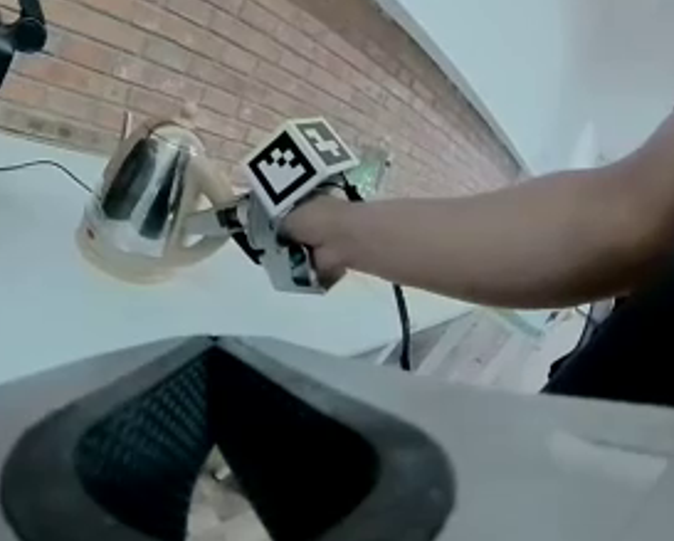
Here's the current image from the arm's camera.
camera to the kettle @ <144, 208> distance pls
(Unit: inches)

~16.0 in

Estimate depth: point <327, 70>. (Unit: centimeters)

~100.6 cm

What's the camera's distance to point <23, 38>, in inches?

~6.0 in

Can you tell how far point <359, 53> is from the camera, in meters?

~1.061 m

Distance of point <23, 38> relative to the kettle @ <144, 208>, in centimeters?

~26.9 cm

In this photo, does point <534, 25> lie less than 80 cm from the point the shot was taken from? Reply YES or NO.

NO

